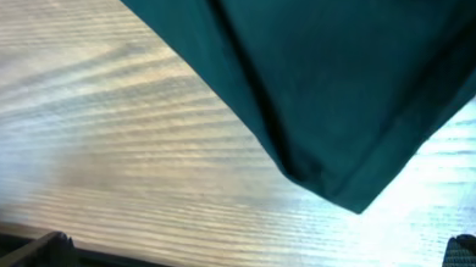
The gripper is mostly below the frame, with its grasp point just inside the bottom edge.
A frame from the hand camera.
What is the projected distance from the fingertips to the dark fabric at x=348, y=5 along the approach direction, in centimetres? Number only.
10

